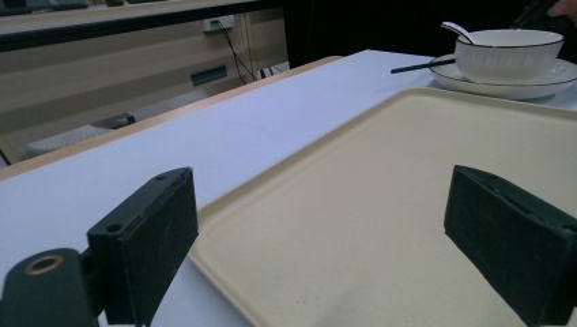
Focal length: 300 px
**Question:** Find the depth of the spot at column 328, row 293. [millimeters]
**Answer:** Around 170 millimeters

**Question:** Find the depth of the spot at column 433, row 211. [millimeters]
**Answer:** Around 219 millimeters

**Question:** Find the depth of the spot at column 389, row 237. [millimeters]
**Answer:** Around 202 millimeters

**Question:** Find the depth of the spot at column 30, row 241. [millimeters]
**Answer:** Around 233 millimeters

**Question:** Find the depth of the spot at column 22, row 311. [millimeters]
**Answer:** Around 47 millimeters

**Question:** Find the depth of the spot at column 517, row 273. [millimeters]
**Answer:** Around 70 millimeters

